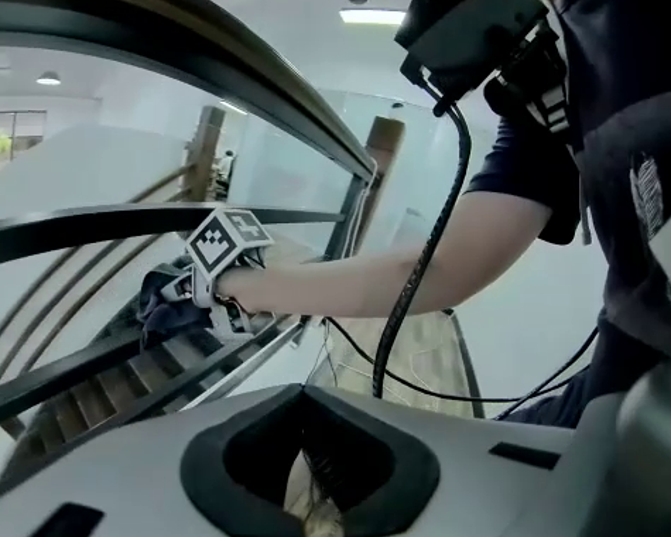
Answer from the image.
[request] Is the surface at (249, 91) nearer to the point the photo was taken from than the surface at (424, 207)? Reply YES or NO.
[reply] YES
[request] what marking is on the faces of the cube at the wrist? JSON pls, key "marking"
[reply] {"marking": "black and white square fiducial-style pattern"}
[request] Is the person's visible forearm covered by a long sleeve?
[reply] No, the forearm is bare.
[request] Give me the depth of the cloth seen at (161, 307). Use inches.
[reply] Roughly 10.0 in
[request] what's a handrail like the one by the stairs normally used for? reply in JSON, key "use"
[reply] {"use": "holding on to for support and safety on the stairs"}
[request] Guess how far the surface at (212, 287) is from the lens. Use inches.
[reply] Roughly 8.8 in
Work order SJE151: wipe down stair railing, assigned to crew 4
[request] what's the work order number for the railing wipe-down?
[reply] The work order number is SJE151.
